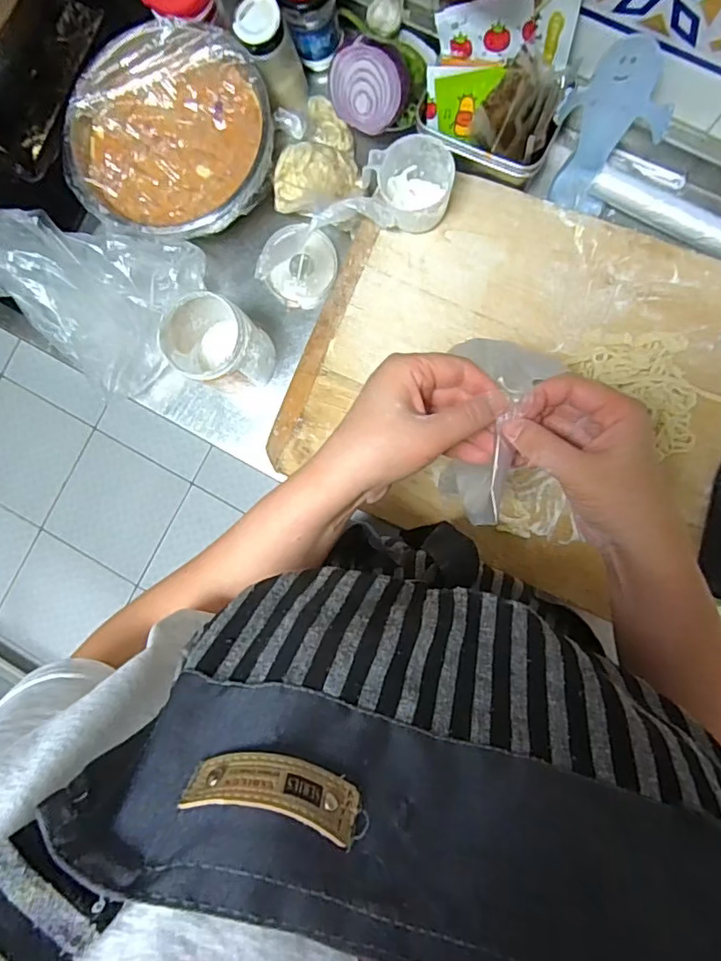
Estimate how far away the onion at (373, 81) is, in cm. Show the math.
Opposite edges: (368, 41), (368, 136)
Actual span ≈ 9.4 cm
Span in pixels = 136 - 41 = 95 px
Focal length ≈ 550 px
Distance from the camera = focal length · actual span / span in pixels = 550 · 9.4 / 95 = 54.4 cm
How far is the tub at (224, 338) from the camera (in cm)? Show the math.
Opposite edges: (159, 343), (273, 344)
Actual span ≈ 11.8 cm
Span in pixels = √((273 - 159)² + (344 - 343)²) = 114 px
Distance from the camera = focal length · actual span / span in pixels = 550 · 11.8 / 114 = 56.9 cm
